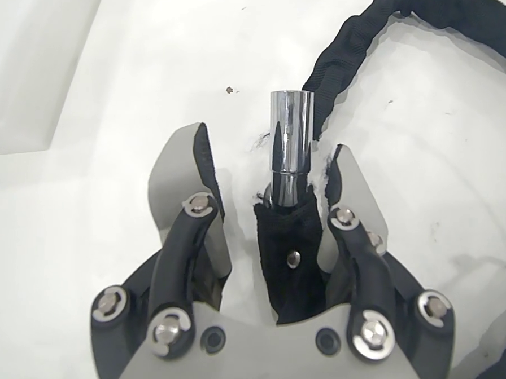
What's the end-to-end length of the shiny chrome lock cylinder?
about 46 millimetres
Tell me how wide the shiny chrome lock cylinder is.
about 15 millimetres
